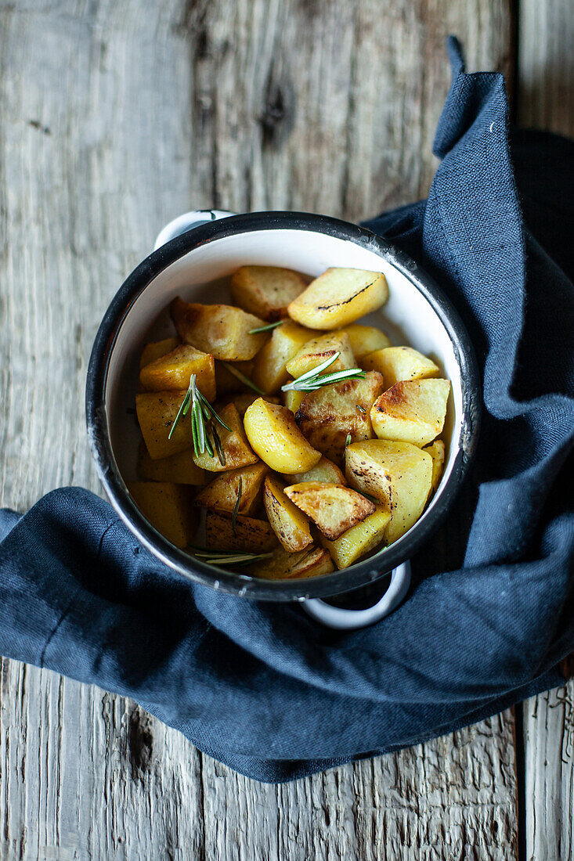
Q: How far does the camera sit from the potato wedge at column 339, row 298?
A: 0.419 meters
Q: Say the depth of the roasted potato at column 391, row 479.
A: 0.388 meters
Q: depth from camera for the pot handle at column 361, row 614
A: 0.405 meters
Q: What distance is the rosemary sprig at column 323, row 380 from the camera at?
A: 0.402 meters
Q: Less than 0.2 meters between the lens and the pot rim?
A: No
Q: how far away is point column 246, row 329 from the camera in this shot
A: 0.424 meters
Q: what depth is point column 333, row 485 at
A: 0.391 meters
